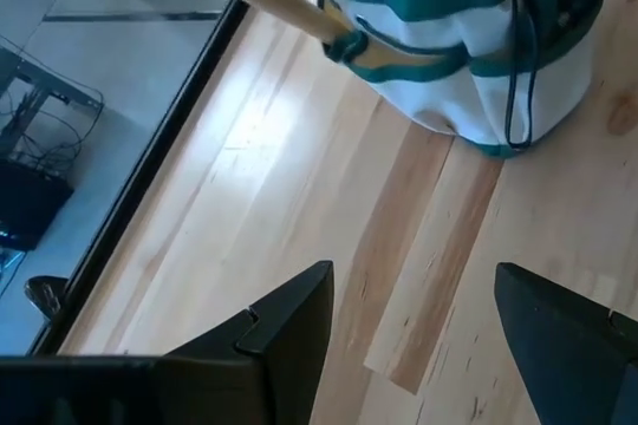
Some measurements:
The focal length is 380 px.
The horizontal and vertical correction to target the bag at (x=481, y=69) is 4.2 centimetres to the right and 5.9 centimetres up.
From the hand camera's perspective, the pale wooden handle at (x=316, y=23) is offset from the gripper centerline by 8.7 centimetres up.
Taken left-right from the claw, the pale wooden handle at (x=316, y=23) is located 4.8 centimetres to the left.
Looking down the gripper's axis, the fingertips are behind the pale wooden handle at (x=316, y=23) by 16.2 centimetres.
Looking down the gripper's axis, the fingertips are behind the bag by 11.1 centimetres.
